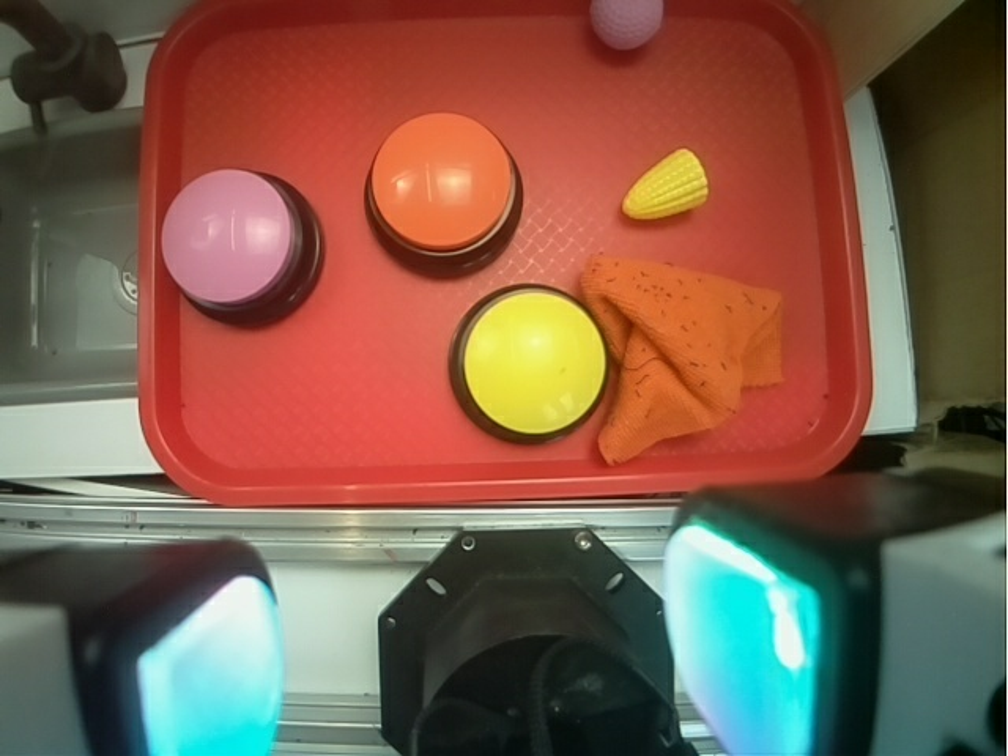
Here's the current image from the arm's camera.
Question: If a laser pointer's dot moved from the yellow button @ (534, 363) to the pink-topped button @ (233, 240) on a screen displaying this picture, would it travel right or left?
Answer: left

Question: Should a rope on the pink-topped button @ (233, 240) be pulled rightwards to centre it in the frame?
Answer: yes

